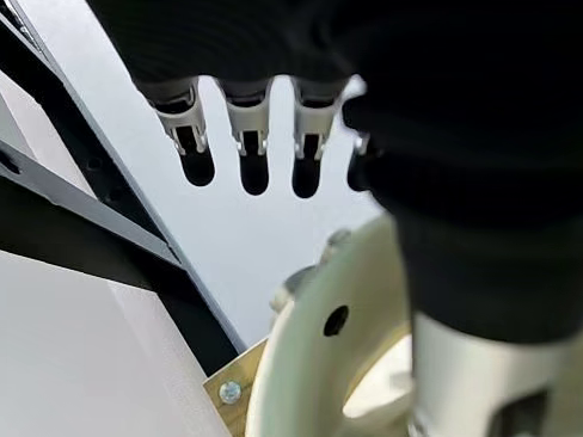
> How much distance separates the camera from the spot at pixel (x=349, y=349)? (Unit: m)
0.133 meters.
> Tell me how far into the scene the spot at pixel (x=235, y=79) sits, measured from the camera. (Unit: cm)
9.0 centimeters.
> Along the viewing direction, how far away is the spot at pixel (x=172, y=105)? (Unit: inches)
5.3 inches.
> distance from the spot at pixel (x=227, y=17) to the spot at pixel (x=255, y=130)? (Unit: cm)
9.4 centimeters.
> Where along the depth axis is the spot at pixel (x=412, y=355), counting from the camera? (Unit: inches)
3.0 inches.
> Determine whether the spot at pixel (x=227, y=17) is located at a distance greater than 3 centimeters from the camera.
Yes.
